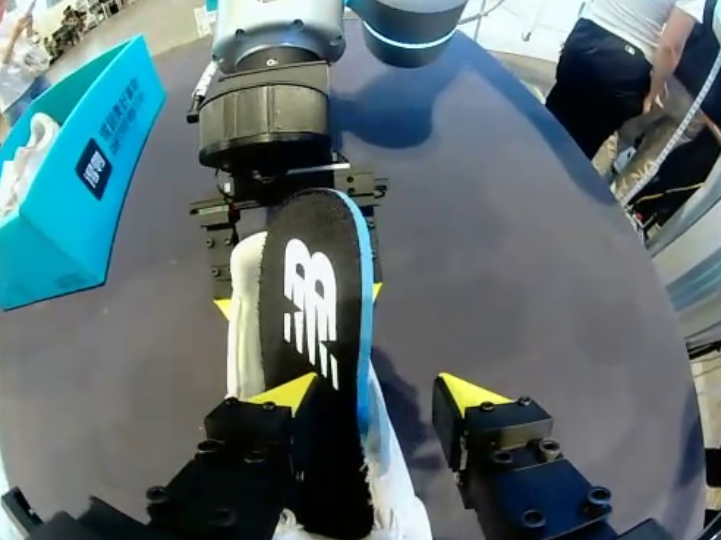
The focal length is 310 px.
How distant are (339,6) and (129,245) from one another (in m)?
0.309

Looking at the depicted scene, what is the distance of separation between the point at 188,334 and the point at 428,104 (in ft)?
1.310

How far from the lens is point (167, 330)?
237 millimetres

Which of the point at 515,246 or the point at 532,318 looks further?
the point at 515,246

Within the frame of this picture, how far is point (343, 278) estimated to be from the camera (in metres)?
0.107

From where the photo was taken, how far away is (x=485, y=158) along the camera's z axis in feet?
1.088

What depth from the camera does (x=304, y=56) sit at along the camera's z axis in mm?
157

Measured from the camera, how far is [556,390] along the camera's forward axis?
0.217 metres

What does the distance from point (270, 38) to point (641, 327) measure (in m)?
0.434

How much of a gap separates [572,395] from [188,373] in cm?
33.3

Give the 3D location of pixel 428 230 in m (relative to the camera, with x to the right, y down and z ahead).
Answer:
(0.064, -0.037, 0.284)

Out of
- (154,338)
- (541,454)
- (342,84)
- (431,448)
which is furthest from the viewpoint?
(342,84)

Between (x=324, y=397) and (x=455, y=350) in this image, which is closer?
(x=324, y=397)

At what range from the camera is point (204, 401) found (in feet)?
0.699

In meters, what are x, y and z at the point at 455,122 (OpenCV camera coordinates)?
(0.122, -0.194, 0.361)

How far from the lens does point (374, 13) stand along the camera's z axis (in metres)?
0.193

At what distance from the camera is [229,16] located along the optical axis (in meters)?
0.134

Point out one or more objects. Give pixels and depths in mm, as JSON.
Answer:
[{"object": "insole", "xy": [317, 341], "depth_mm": 115}]
